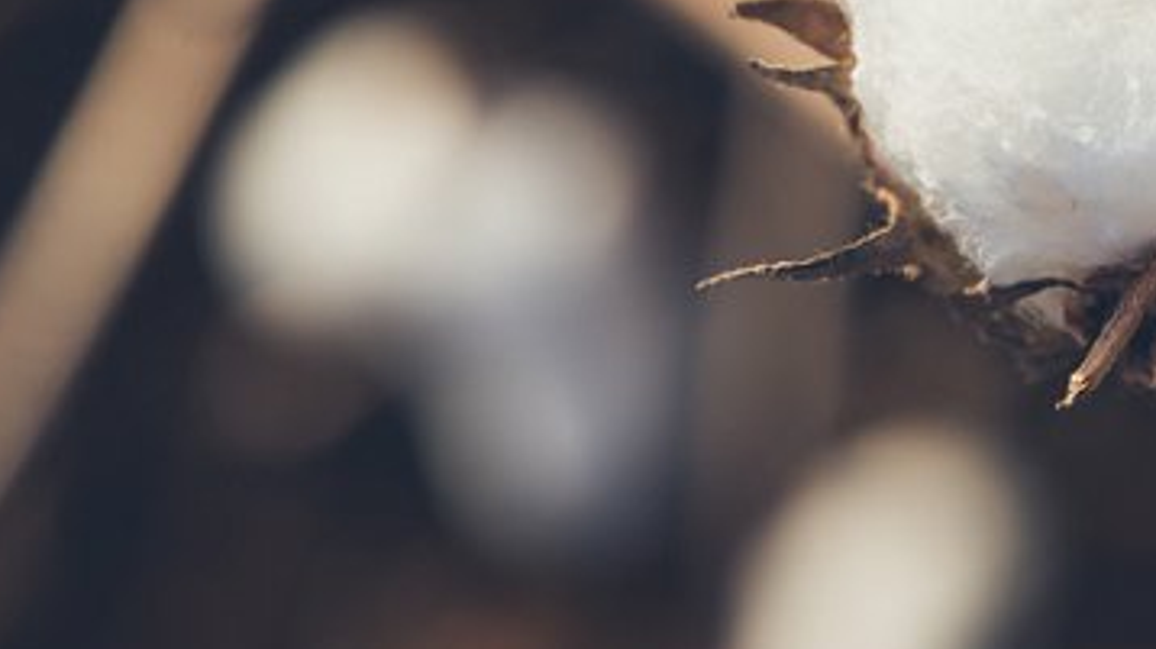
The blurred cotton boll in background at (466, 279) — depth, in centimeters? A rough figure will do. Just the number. 40
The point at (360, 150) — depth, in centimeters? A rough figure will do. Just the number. 40
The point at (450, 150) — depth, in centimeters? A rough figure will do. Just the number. 40
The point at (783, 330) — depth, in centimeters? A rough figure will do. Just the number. 40
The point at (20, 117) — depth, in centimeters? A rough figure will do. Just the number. 43
